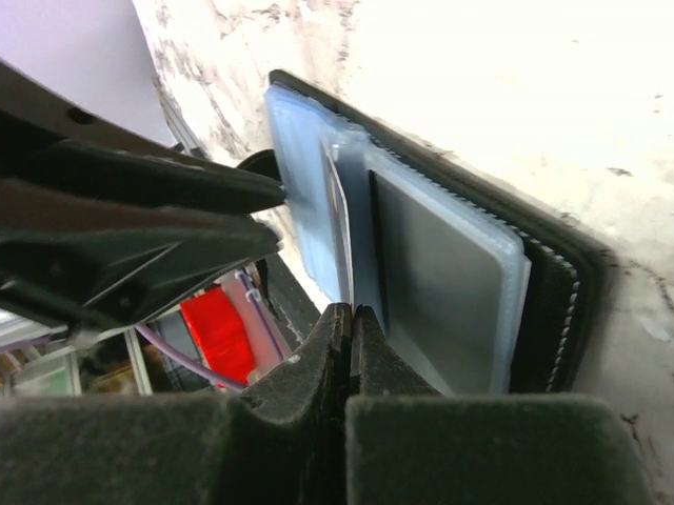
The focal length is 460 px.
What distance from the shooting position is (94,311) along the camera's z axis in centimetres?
18.6

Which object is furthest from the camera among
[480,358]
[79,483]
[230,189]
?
[230,189]

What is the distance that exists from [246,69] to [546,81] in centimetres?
18.5

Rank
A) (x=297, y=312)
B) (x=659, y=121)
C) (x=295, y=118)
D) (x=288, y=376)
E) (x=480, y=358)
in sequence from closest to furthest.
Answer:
(x=659, y=121) → (x=288, y=376) → (x=480, y=358) → (x=295, y=118) → (x=297, y=312)

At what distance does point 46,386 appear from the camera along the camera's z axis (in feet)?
8.23

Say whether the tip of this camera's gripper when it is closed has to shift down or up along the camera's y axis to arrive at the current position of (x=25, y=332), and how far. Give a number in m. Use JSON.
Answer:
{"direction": "down", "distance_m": 0.050}

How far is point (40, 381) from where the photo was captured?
8.273 feet

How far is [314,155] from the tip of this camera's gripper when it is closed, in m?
0.06

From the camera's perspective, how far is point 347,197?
137 millimetres

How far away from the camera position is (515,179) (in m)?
0.09

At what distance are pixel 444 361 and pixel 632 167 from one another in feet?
0.26

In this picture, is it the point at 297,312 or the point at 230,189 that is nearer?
the point at 230,189

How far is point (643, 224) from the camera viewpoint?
0.07 m

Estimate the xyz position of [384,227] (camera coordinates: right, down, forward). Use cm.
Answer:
(1.5, -0.7, 13.6)

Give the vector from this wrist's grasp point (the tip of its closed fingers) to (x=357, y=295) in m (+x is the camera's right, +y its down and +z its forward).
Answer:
(0.001, -0.005, 0.005)

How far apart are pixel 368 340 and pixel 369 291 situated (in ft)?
0.16

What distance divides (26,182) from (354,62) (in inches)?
5.34

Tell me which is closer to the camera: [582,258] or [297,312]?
[582,258]

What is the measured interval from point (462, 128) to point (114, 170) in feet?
0.46

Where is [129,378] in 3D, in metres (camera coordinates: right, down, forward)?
(-1.139, 0.693, 2.586)

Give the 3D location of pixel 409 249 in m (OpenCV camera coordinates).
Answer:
(0.020, -0.001, 0.126)

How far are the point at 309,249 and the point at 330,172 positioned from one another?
6.4 centimetres

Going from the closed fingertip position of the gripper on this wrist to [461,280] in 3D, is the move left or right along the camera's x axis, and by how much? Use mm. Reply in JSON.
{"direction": "right", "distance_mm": 23}

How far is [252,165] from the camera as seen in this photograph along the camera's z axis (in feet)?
0.73

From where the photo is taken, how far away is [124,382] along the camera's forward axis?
257.2 cm

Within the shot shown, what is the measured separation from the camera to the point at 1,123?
166mm

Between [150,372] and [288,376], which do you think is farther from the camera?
[150,372]
